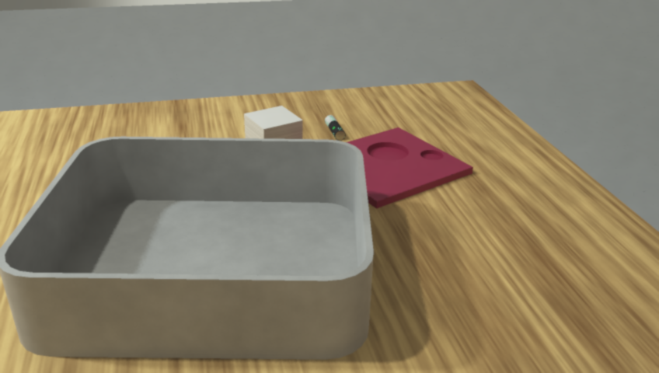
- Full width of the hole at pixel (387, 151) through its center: 5.0 cm
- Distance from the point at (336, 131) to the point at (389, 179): 13.0 cm
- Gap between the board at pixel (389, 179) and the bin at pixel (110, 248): 2.2 cm
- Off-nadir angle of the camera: 61 deg
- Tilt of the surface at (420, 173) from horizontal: 0 deg
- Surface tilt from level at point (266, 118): 0 deg
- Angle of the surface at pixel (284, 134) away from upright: 0 deg
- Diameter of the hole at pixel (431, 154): 2.7 cm
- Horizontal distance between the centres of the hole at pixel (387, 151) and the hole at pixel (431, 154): 5.2 cm
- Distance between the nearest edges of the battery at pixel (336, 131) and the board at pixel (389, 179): 2.0 cm
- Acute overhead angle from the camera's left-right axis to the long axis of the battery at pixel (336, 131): 75 deg
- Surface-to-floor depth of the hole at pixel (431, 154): 0.5 cm
